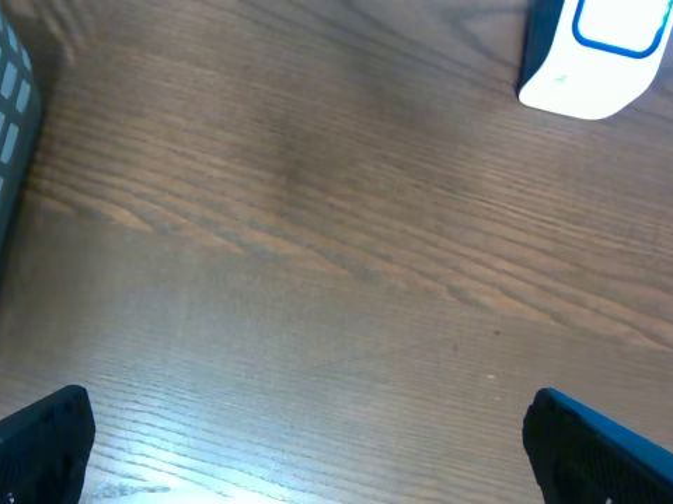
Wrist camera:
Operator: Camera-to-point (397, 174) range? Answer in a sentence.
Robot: Relative to the camera, point (397, 174) sits at a depth of 38.6 centimetres.
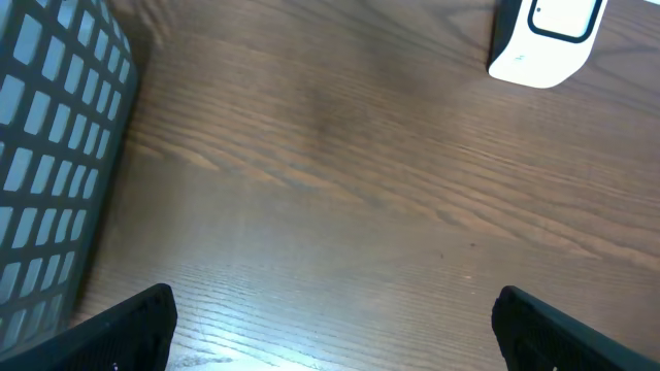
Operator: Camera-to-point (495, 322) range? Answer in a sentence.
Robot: Relative to the camera, point (495, 322) sits at a depth of 9.6 centimetres.
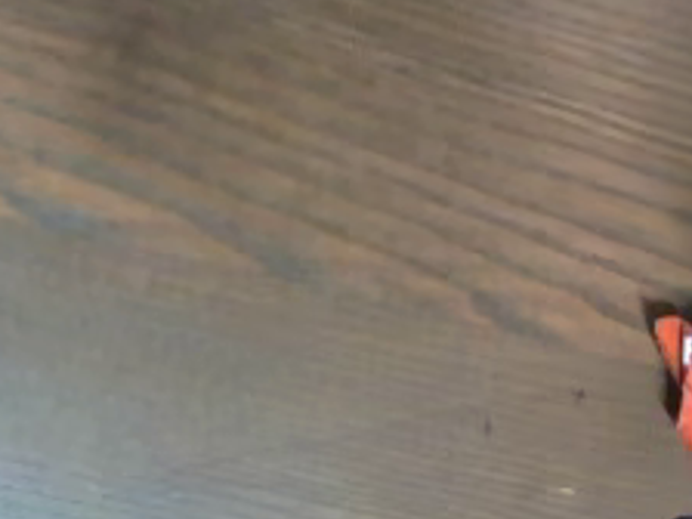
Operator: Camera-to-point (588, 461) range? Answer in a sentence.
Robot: Relative to the camera, point (588, 461) sits at a depth of 39.9 centimetres.
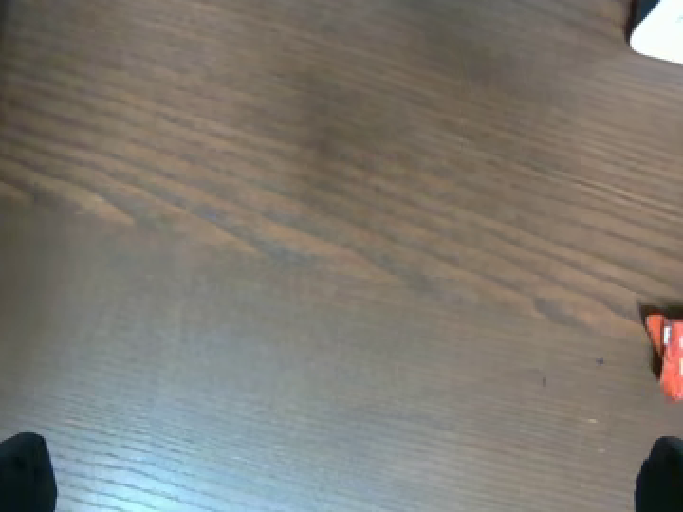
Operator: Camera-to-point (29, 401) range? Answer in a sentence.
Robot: Relative to the camera, point (29, 401) sits at a depth of 33.9 centimetres.
